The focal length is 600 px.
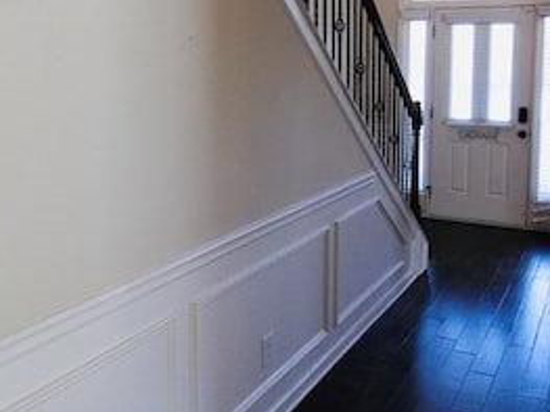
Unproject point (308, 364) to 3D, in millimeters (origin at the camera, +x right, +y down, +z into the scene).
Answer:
(153, 698, 2877)

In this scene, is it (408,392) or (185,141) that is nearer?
(185,141)

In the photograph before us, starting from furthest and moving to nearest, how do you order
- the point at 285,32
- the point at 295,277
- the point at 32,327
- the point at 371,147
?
1. the point at 371,147
2. the point at 295,277
3. the point at 285,32
4. the point at 32,327

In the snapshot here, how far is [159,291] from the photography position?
183 centimetres

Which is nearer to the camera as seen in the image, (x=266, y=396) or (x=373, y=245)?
(x=266, y=396)

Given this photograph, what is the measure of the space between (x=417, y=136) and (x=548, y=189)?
1.82 metres

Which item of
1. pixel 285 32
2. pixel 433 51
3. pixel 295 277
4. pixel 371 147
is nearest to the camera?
pixel 285 32

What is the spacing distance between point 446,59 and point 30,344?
4902 mm

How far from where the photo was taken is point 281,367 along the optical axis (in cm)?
265

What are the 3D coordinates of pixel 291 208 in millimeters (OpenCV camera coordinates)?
(70, -5, 2535)

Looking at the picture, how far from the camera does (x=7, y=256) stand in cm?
135

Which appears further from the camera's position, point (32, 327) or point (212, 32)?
point (212, 32)

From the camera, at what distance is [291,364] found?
2728 mm

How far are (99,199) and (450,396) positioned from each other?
78.5 inches

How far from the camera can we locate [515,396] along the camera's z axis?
287 centimetres

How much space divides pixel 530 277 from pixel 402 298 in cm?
107

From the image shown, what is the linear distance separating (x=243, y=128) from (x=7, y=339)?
1.03 metres

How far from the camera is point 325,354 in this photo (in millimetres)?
3034

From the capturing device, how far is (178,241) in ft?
6.18

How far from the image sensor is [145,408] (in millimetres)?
1851

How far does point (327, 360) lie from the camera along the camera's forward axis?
3057mm

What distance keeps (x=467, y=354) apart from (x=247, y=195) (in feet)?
5.56

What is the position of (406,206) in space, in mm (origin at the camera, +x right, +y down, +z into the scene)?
(900, -21, 4142)
